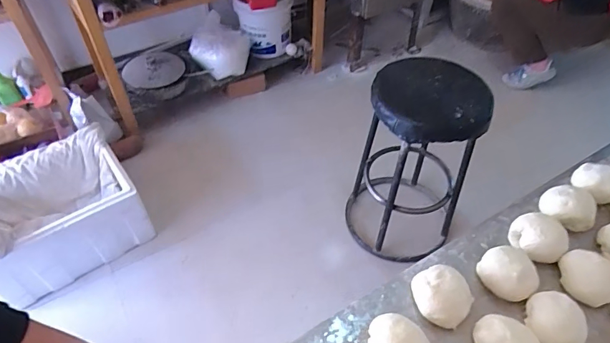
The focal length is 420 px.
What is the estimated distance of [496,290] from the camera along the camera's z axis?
517mm

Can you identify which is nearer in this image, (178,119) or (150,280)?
(150,280)

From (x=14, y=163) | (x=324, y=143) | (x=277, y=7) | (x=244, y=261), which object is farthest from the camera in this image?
(x=324, y=143)

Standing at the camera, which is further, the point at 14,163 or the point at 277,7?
the point at 277,7

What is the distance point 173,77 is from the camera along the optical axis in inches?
69.48

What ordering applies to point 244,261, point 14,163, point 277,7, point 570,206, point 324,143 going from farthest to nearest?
point 324,143 → point 277,7 → point 244,261 → point 14,163 → point 570,206

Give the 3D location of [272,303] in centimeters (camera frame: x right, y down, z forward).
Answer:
(-11.4, 46.7, 149.3)

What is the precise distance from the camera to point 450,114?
108.6 centimetres

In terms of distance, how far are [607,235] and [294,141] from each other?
59.19 inches

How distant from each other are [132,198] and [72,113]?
21.36 inches

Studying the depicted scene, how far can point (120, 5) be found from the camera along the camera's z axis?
141.2cm

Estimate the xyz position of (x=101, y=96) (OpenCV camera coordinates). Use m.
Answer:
(-0.915, -0.336, 1.903)

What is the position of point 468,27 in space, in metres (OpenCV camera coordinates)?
(0.903, -0.793, 2.327)

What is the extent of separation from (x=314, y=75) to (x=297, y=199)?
805 mm

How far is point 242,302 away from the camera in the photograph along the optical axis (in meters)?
1.49

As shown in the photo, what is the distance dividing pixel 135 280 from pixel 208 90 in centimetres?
89.0

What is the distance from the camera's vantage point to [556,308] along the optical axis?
1.568 feet

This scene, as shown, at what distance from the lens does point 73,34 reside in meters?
1.72

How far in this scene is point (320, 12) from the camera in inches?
84.22

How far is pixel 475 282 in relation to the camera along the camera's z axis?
54.0 centimetres

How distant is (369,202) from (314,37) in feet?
3.10

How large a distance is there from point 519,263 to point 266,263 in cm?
116.4

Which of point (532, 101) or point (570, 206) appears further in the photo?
point (532, 101)
